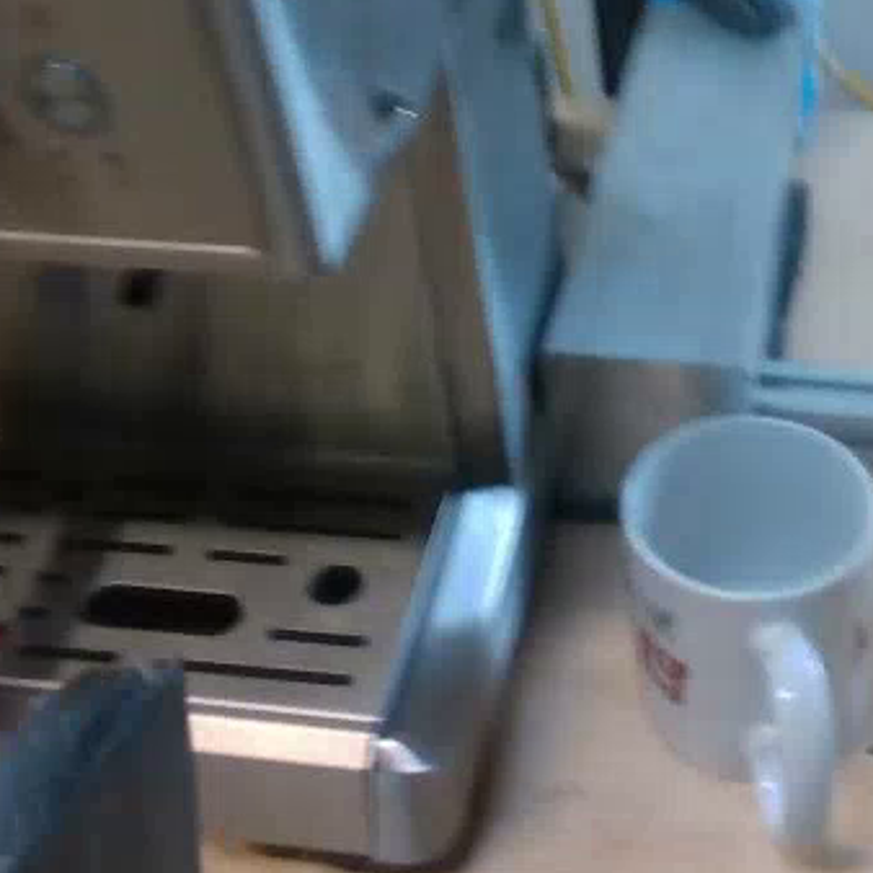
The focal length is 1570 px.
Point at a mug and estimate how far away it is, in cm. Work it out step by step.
Location: (752, 515)
Endpoints: (751, 417), (751, 781)
Size in the image = 781 - 417 = 364 px
Actual size ~ 12.1 cm
Distance from the camera = focal length * actual size / size in the image = 1570 * 12.1 / 364 = 52.2 cm
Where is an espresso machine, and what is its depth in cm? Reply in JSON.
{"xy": [145, 189], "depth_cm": 36.8}
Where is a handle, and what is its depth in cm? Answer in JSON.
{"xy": [794, 745], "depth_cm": 45.9}
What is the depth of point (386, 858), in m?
0.500
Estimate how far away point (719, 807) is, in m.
0.526
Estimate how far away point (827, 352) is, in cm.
69.7
